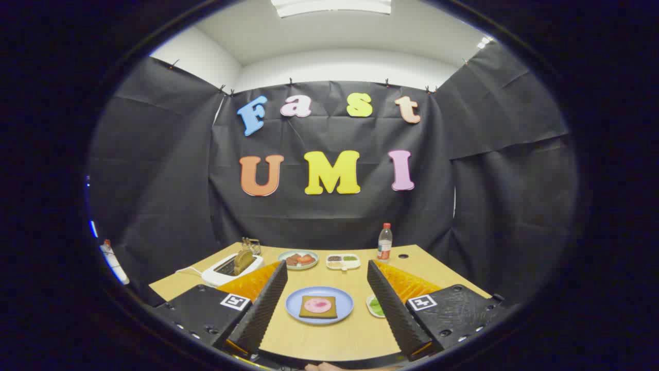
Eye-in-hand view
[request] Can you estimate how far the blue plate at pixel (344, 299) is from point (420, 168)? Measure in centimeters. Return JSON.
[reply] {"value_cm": 104.5}
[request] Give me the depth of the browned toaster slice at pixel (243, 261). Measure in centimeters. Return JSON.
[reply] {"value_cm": 35.8}
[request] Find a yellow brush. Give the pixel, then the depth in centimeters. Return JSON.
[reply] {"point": null, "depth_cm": null}
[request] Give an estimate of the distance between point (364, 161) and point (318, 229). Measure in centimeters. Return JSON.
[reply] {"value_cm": 58.9}
